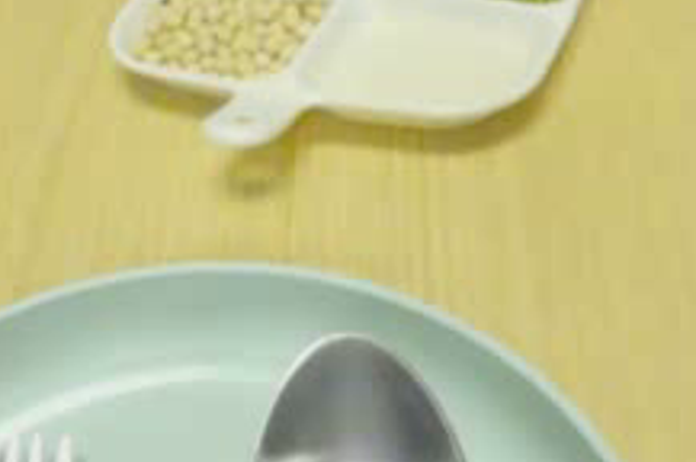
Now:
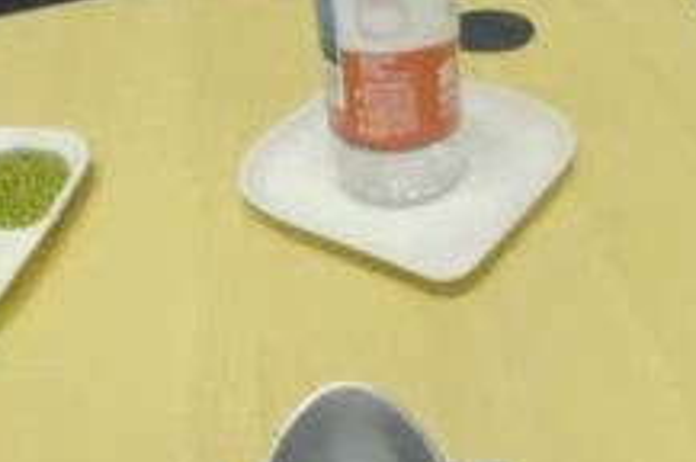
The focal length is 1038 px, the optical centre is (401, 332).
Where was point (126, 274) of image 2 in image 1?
[674, 85]
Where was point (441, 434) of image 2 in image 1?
out of view
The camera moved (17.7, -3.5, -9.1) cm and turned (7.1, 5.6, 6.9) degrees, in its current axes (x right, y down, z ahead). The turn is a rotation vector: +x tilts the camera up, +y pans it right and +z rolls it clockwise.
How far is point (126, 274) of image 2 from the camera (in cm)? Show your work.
In image 1: (674, 85)
Lens distortion: too large to triangulate
Depth by eye ≈ 45.4 cm
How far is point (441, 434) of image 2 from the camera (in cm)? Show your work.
In image 1: out of view, so can't triangulate
Depth by eye ≈ 36.7 cm
